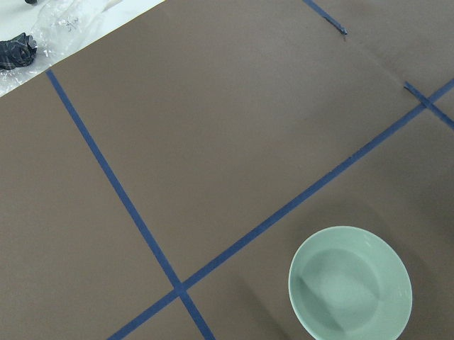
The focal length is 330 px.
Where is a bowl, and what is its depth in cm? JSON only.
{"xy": [350, 285], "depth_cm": 36.7}
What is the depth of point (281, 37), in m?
0.503
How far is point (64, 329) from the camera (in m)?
0.375
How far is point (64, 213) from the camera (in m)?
0.428
